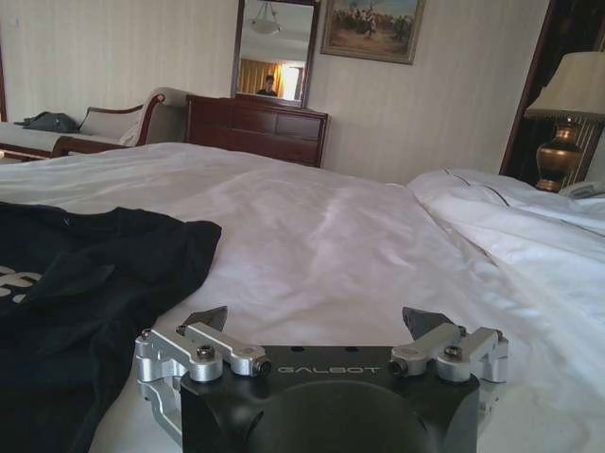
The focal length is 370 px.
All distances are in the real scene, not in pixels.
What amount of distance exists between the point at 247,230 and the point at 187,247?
159mm

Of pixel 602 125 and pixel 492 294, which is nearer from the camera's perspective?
pixel 492 294

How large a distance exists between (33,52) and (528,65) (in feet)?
14.83

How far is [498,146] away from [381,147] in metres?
1.01

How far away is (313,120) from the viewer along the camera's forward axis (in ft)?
9.56

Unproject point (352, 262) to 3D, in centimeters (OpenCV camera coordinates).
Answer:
(7.4, 4.5, 50.5)

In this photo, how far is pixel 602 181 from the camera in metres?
1.93

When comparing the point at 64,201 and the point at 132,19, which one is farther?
the point at 132,19

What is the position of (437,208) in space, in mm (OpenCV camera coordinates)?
(352, -55, 935)

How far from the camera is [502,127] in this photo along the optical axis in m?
3.16

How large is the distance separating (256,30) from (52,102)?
86.40 inches

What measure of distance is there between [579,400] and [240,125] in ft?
9.71

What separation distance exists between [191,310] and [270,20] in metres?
3.37

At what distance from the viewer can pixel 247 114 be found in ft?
9.77

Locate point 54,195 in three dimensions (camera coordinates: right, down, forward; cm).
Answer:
(-39.3, -5.5, 59.1)

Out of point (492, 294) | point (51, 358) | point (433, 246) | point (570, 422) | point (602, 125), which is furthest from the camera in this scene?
point (602, 125)

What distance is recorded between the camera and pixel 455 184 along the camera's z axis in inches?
40.16

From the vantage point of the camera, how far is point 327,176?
1270 millimetres

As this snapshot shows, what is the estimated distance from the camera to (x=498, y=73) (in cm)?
306.0

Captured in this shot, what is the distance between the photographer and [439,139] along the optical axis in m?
3.26

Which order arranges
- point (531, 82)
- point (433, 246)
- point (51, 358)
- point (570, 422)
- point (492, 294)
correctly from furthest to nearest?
point (531, 82) → point (433, 246) → point (492, 294) → point (570, 422) → point (51, 358)

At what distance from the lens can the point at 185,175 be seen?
89.1cm

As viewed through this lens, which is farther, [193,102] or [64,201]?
[193,102]
